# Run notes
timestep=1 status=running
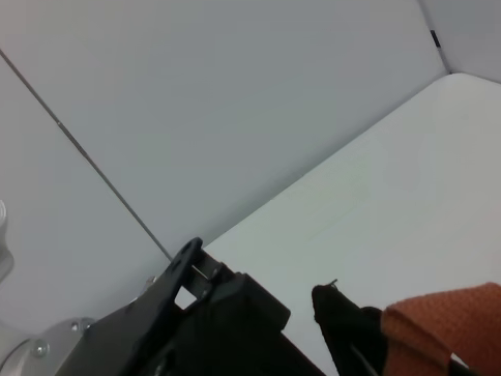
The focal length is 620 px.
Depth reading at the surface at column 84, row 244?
about 70.0 centimetres
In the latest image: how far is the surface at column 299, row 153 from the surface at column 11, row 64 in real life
about 33.8 centimetres
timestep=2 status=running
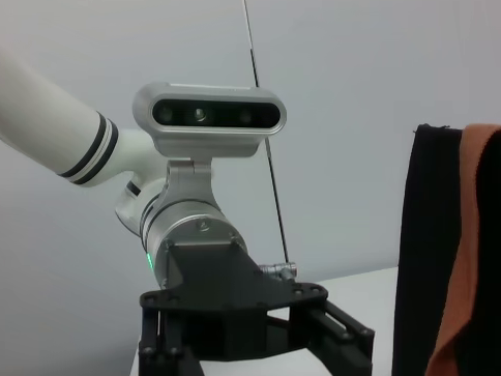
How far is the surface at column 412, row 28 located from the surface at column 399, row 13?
about 2.4 centimetres
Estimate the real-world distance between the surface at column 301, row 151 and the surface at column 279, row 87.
about 8.4 centimetres
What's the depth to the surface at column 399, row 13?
about 76.3 centimetres
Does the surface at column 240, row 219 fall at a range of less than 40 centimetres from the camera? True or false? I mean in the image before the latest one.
false
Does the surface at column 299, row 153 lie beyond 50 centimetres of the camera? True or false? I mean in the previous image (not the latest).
true
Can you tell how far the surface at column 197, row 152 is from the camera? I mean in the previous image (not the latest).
about 70.6 centimetres
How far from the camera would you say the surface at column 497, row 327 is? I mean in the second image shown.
about 29.1 centimetres
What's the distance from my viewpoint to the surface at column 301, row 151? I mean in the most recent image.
about 77.8 centimetres
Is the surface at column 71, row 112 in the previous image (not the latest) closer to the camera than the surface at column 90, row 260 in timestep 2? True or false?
true
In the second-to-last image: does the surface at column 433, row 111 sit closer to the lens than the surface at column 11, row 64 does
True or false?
false
